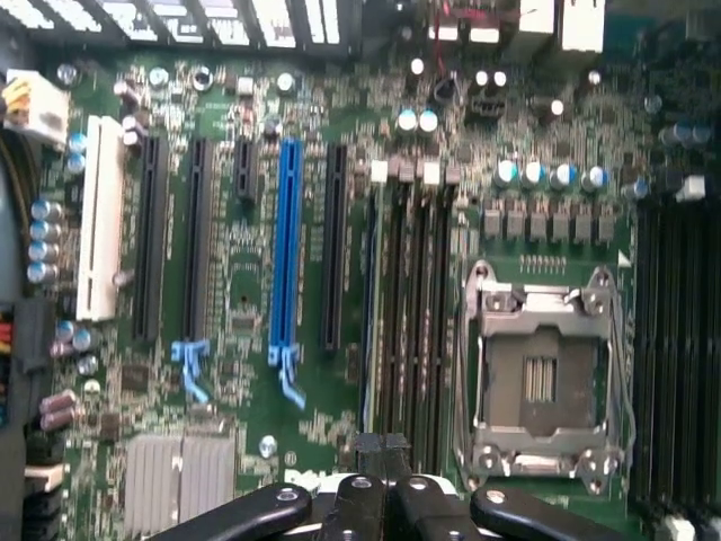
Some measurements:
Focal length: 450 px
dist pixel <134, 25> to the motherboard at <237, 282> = 0.12 m.
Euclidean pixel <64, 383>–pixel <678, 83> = 0.32 m.
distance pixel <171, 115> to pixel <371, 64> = 0.09 m.
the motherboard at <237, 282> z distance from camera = 0.20 m.
